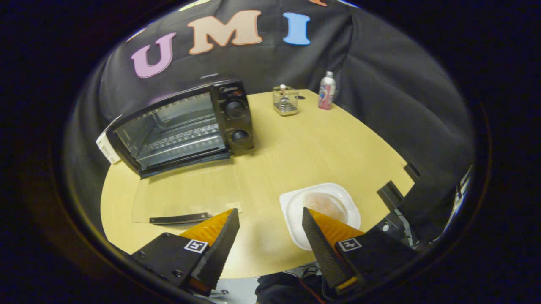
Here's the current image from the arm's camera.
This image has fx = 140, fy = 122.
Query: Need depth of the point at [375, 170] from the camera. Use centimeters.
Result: 30 cm from the camera.
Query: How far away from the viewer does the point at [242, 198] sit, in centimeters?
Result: Depth: 26 cm.
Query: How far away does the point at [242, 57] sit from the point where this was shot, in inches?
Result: Estimated at 20 in.
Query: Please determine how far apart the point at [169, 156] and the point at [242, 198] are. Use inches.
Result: Somewhere around 9 in.
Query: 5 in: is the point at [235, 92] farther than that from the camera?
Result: Yes.
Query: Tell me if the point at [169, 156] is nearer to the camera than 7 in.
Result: No.
